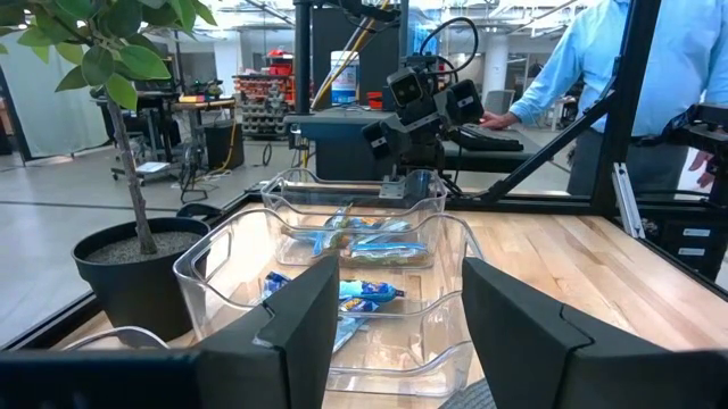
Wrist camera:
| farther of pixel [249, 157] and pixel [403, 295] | pixel [249, 157] |
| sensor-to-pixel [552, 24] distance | 102 in |
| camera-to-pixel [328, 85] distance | 41 in |
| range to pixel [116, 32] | 9 in |
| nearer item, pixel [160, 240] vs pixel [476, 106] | pixel [160, 240] |
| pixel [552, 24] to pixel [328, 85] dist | 91 in |
